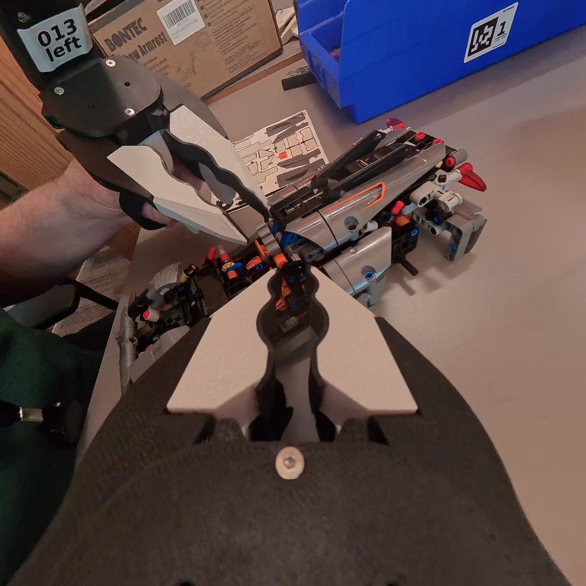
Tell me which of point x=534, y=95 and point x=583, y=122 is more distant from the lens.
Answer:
point x=534, y=95
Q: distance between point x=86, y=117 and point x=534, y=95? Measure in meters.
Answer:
0.366 m
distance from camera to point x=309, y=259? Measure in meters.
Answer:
0.156 m
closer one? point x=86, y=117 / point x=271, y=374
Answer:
point x=271, y=374
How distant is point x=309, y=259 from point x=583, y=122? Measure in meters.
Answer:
0.249 m
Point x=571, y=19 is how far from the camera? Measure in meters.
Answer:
0.243 m
